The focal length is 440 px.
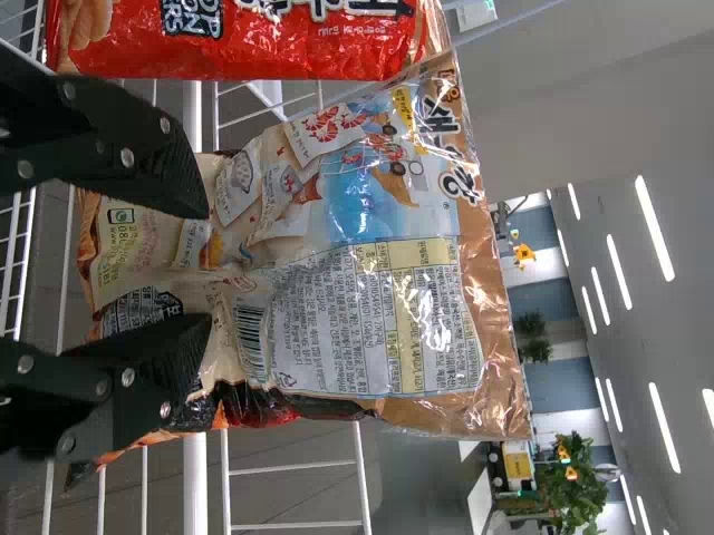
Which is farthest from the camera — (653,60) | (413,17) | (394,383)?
(653,60)

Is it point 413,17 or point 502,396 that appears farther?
point 413,17

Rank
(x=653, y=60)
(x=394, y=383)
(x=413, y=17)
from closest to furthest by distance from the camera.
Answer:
1. (x=394, y=383)
2. (x=413, y=17)
3. (x=653, y=60)

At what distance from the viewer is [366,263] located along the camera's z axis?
0.566 feet

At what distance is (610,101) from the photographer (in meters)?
1.34

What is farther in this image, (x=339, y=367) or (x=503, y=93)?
(x=503, y=93)

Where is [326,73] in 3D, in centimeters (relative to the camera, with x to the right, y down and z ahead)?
(-2.0, -10.9, 24.7)

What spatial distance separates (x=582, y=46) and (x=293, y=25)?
4.287 feet

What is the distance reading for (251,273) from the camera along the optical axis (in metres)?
0.18

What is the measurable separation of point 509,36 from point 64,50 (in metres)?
1.40

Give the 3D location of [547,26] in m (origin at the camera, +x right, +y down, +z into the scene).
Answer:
(0.550, -0.712, 1.293)

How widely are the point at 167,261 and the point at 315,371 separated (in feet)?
0.29

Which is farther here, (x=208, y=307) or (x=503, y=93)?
(x=503, y=93)

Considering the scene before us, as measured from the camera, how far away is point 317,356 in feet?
0.56

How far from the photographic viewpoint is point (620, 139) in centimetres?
152.1

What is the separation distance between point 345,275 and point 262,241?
4.1cm

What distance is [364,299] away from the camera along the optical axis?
0.556 ft

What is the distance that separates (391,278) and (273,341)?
0.05 metres

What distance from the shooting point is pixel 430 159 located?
0.19 m

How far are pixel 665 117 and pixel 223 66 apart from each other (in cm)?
165.4

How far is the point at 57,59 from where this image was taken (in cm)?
21.4

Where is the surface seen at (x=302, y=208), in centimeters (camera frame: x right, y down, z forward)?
(-2.4, -2.3, 18.3)

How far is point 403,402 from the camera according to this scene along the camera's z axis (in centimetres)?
16.9
